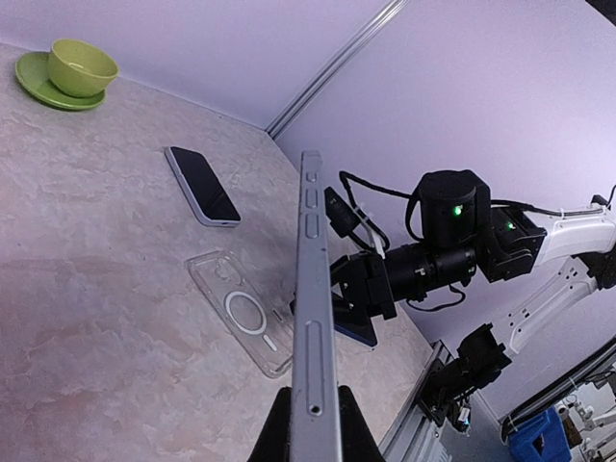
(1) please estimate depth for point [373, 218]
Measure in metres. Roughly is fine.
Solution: 0.84m.
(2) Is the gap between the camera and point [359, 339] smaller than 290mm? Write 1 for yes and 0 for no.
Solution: 0
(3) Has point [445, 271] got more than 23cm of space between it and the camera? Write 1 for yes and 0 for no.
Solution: 1
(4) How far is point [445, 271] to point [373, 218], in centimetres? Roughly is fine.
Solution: 51cm.
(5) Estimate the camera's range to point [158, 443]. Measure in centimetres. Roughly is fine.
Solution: 19cm.
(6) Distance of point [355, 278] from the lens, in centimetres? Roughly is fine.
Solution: 33cm.
